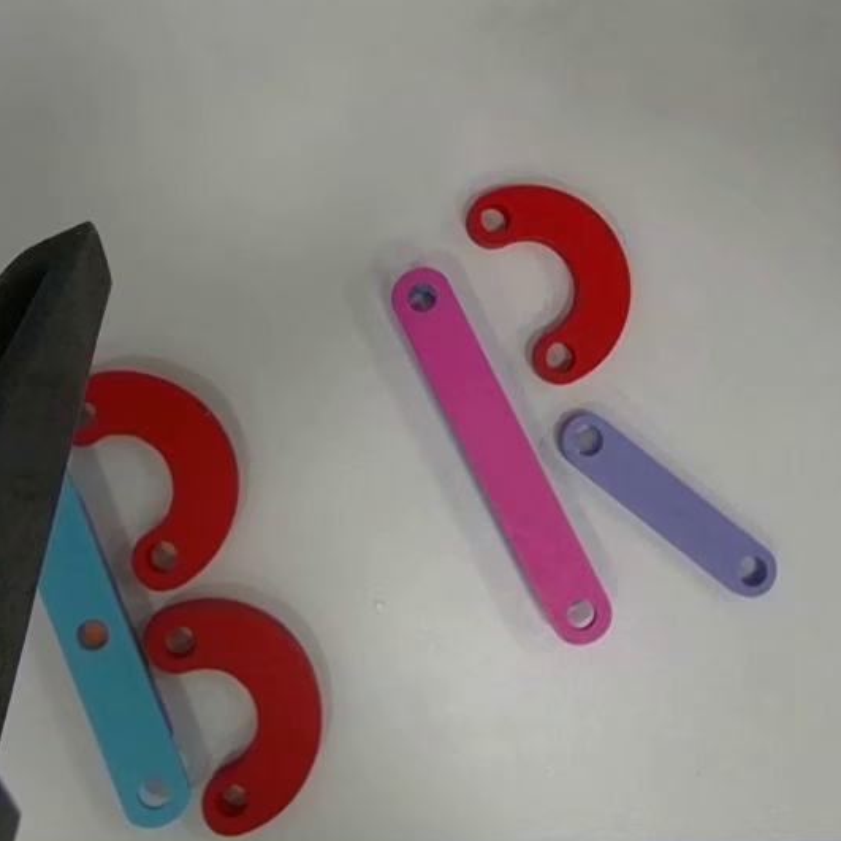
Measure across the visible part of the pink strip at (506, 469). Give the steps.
Physical size ≈ 13.2 cm
Edges: (407, 272), (593, 640)
Apparent size = √((593 - 407)² + (640 - 272)²) = 412 px
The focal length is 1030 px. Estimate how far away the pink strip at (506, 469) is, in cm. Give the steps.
Distance from the camera = focal length · physical size / apparent size = 1030 · 13.2 / 412 = 33.0 cm
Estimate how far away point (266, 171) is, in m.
0.342
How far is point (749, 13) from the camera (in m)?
0.369
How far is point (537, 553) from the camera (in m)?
0.326
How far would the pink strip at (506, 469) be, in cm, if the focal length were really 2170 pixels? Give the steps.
Distance from the camera = focal length · physical size / apparent size = 2170 · 13.2 / 412 = 69.5 cm
